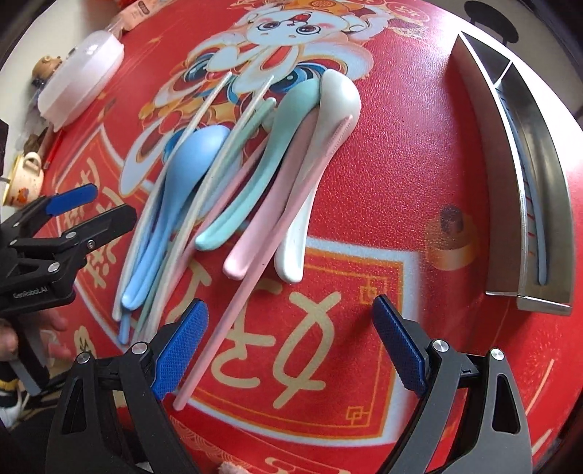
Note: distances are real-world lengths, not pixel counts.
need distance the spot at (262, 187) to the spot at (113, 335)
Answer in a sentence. That's roughly 7 inches.
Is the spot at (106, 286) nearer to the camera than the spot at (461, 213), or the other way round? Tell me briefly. The spot at (461, 213), it seems.
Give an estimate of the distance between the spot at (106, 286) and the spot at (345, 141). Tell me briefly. 9 inches or so.
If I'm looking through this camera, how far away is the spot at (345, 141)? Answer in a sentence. The depth is 5 inches.
